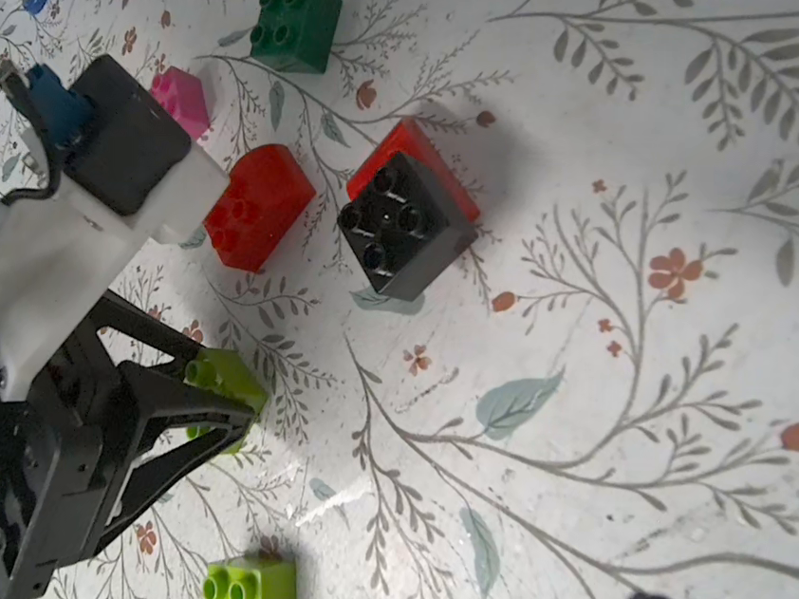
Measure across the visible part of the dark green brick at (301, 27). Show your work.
Real span ~ 3.5 cm
Edge pixels: (258, 16), (334, 36)
Span in pixels = sqrt((334 - 258)**2 + (36 - 16)**2) = 79 px
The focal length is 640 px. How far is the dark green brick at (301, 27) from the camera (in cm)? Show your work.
Depth = focal length * real span / span in pixels = 640 * 3.5 / 79 = 28.4 cm
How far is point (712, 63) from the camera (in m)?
0.183
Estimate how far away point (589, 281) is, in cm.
19.6
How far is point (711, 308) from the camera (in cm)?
17.3
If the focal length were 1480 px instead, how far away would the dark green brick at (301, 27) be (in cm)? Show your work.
Depth = focal length * real span / span in pixels = 1480 * 3.5 / 79 = 65.6 cm
